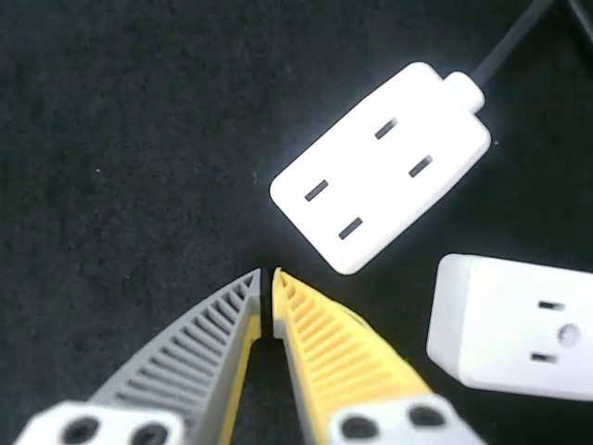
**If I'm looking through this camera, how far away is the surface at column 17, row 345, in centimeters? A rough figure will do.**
12 centimeters

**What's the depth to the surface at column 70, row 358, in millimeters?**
122 millimeters

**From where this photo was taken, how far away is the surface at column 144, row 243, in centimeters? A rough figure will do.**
12 centimeters

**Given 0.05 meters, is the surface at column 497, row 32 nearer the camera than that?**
No

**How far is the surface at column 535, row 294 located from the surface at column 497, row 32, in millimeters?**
72 millimeters

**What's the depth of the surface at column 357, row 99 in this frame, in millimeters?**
118 millimeters

